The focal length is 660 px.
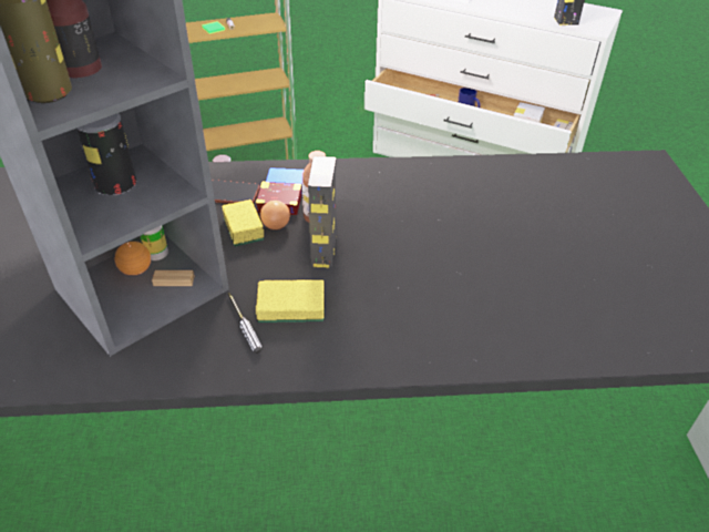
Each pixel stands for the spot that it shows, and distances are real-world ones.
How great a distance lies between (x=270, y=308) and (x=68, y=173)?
400mm

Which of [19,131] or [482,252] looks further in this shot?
[482,252]

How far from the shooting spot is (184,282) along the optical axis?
117.3cm

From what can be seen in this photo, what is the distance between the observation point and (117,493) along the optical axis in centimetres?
176.2

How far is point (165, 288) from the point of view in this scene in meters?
1.175

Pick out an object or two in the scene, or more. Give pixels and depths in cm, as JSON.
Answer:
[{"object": "ball", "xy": [275, 214], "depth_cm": 128.0}, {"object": "block", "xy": [173, 278], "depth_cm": 117.2}, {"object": "screwdriver", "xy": [247, 329], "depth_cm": 110.3}, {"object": "can", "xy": [108, 155], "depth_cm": 99.0}]

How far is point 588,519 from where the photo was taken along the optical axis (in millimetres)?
1727

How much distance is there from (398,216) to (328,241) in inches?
8.61

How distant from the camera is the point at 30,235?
1.296m

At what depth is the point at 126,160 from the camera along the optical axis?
1020 millimetres

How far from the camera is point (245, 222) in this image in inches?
50.34

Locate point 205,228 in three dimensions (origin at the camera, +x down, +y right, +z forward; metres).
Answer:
(-0.062, -0.251, 1.110)

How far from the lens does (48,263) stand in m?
1.116

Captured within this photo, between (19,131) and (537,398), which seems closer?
(19,131)

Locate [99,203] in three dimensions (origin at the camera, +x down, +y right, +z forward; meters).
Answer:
(-0.097, -0.398, 1.028)

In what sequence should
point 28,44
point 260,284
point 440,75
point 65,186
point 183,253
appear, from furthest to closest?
point 440,75, point 183,253, point 260,284, point 65,186, point 28,44

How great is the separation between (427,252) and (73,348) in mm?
652

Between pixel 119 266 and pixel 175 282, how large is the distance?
0.103 m
